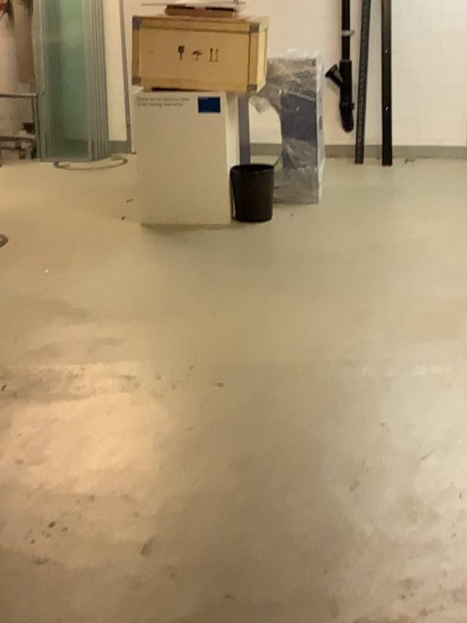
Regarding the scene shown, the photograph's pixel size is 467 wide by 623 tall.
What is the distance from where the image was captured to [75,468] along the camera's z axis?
12.0ft

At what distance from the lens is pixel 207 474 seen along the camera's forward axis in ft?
11.8

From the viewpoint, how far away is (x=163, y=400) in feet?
13.7

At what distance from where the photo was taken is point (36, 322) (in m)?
4.94

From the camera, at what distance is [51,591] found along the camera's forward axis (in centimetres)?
299

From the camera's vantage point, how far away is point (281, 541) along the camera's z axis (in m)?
3.17

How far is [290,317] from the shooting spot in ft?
16.1
